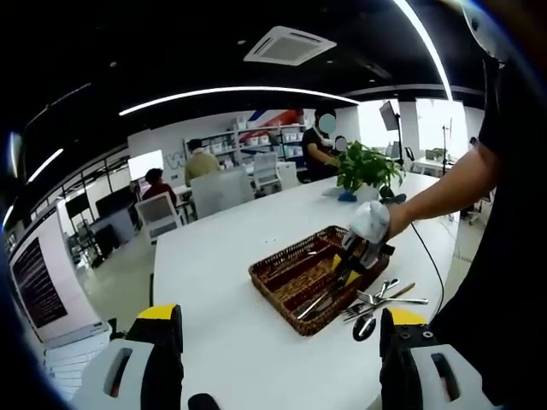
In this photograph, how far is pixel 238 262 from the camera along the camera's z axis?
0.602 m

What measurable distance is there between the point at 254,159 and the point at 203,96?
272.7 centimetres

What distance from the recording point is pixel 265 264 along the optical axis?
52.1 cm

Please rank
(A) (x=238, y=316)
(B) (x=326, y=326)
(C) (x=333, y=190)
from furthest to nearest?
(C) (x=333, y=190), (A) (x=238, y=316), (B) (x=326, y=326)

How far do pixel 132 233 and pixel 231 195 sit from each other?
11.192 ft

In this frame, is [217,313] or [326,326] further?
[217,313]

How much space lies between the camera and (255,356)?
0.283 m

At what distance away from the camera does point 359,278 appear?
0.375 meters

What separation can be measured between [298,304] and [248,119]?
535.1 centimetres

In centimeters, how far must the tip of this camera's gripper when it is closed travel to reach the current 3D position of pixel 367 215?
25.6

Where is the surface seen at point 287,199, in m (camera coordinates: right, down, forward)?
(0.029, -0.139, 1.169)

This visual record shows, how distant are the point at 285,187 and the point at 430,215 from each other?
116.56 inches

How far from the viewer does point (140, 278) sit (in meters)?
1.752

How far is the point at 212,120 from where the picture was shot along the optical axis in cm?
416.3

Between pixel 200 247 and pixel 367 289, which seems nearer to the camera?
pixel 367 289

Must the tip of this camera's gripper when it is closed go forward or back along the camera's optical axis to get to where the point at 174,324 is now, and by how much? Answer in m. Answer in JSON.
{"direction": "back", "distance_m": 0.049}

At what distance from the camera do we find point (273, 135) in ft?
13.049

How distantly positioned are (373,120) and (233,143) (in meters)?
4.258

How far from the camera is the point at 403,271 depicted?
426 mm

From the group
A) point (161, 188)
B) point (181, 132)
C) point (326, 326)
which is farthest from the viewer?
point (181, 132)

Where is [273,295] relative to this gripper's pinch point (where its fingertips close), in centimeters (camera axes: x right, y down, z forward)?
(-2.0, 11.5, 25.0)

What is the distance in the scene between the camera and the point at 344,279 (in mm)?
414

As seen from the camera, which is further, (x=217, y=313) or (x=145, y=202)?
(x=145, y=202)

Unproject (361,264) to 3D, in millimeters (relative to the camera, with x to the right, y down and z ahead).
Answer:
(176, 98, 372)

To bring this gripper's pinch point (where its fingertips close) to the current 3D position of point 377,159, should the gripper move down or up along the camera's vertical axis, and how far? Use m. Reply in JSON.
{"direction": "up", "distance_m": 0.347}

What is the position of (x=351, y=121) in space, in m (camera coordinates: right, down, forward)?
(2.300, -3.329, 5.072)

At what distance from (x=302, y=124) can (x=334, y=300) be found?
19.593 ft
